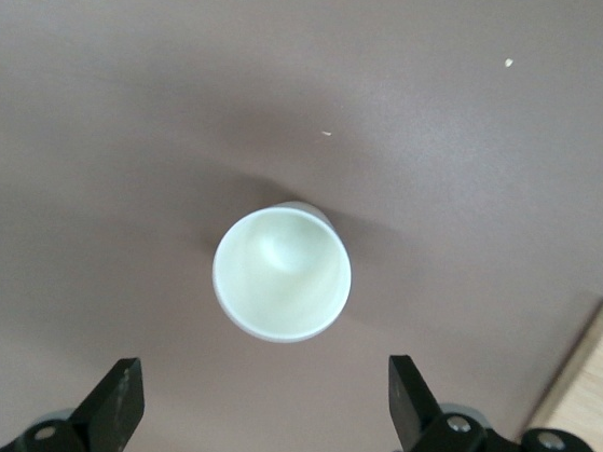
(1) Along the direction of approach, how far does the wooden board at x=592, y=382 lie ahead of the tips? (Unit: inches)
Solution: 4.7 in in the pointing direction.
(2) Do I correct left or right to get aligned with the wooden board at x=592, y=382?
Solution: The wooden board at x=592, y=382? right.
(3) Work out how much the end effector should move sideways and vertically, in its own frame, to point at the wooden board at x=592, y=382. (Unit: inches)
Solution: The gripper should go 8.8 in to the right and 3.0 in down.
